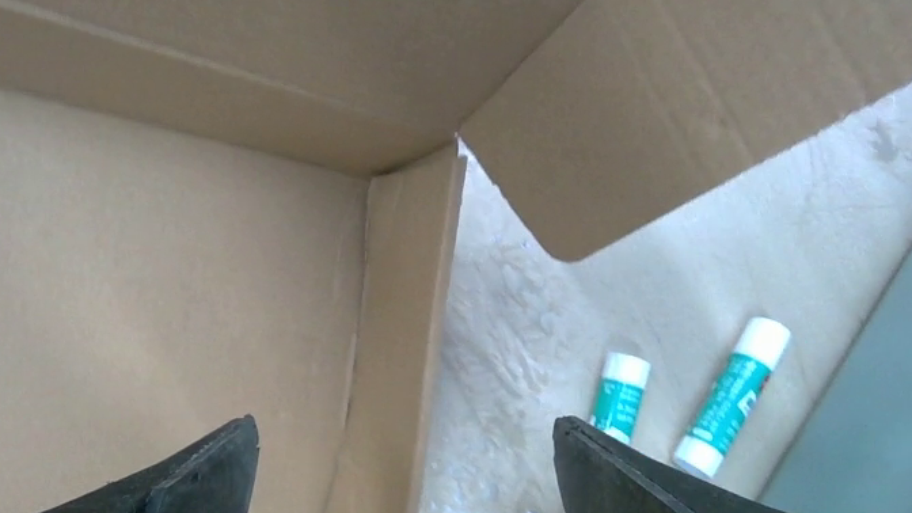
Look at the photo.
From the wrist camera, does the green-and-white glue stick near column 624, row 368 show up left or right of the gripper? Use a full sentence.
The lateral correction needed for the green-and-white glue stick near column 624, row 368 is to the right.
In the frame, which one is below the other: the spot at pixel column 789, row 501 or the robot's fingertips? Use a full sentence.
The spot at pixel column 789, row 501 appears below the robot's fingertips in the frame.
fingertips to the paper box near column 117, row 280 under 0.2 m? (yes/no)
yes
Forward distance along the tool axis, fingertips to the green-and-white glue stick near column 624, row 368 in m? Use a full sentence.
The fingertips would draw level with the green-and-white glue stick near column 624, row 368 after a forward move of 0.078 m.
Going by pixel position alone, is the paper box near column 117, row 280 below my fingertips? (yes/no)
No.
